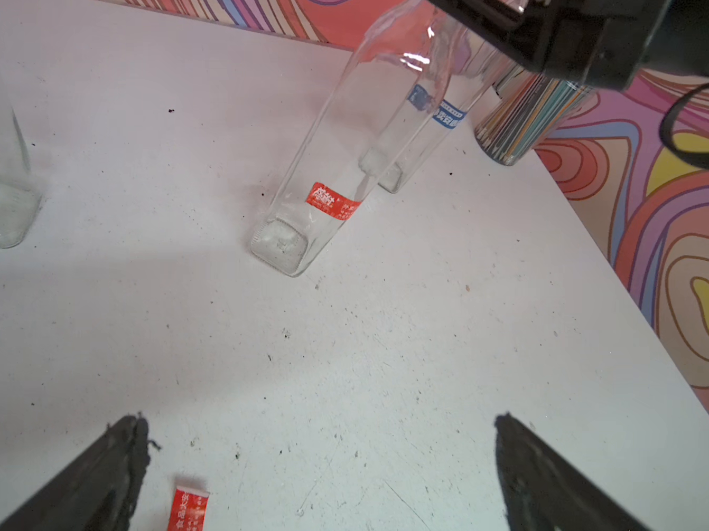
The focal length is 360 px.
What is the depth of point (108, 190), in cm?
29.6
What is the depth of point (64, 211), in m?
0.27
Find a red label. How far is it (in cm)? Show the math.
Location: (327, 200)
Edge pixels: (311, 192), (353, 213)
Span in the image = √((353 - 311)² + (213 - 192)²) = 47 px
Actual span ≈ 3.5 cm
Depth = focal length × actual span / span in the image = 360 × 3.5 / 47 = 26.8 cm
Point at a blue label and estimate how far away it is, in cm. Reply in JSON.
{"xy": [454, 114], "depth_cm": 33.5}
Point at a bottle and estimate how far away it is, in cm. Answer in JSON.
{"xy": [391, 88], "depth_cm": 20.4}
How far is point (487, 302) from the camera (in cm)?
40.1
